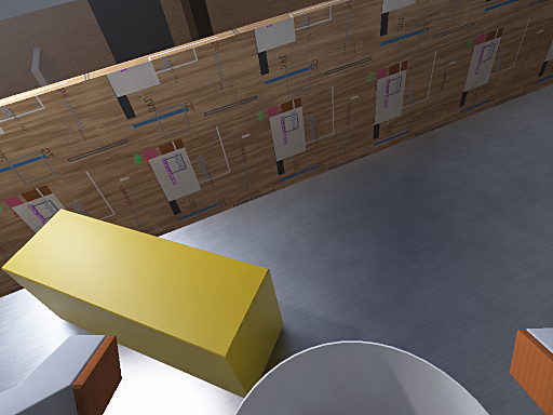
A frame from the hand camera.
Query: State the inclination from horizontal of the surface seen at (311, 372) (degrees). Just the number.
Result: 84
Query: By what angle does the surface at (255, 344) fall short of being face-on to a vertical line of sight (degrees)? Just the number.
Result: 90
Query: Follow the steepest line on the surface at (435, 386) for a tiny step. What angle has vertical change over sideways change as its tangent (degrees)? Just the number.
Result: 85
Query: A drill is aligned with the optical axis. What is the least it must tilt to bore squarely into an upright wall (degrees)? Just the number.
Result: 47
